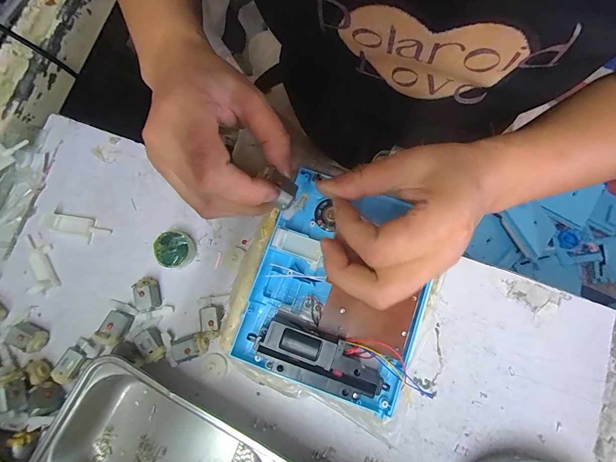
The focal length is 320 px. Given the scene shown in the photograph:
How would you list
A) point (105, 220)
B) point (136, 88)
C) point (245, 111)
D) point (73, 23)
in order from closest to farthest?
point (245, 111), point (105, 220), point (73, 23), point (136, 88)

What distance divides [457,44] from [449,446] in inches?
12.00

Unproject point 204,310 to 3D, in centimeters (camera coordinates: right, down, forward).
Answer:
(-9.1, 7.0, 28.4)

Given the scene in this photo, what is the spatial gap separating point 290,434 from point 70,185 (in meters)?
0.312

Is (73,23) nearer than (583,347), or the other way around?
(583,347)

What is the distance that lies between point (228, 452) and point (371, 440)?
0.122 metres

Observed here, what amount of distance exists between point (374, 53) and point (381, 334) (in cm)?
20.0

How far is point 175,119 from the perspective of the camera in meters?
0.171

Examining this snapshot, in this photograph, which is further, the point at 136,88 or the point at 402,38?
the point at 136,88

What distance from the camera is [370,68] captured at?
0.756 feet

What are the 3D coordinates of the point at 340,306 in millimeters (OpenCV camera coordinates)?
(26, 60, 258)

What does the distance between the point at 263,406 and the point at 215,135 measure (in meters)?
0.233

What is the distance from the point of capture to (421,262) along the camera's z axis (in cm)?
17.3

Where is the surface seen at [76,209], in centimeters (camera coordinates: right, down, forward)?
(-22.4, -2.1, 31.3)

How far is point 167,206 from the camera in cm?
31.4

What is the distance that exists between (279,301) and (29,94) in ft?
1.096

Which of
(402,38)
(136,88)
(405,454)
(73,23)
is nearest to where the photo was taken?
(402,38)

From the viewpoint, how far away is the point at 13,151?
1.010 ft

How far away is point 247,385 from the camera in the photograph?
28.8 cm

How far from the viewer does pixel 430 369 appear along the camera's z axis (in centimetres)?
28.7

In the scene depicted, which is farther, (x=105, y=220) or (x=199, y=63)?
(x=105, y=220)

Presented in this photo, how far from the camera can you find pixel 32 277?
304 millimetres

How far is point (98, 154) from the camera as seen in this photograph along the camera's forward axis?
32.0 centimetres
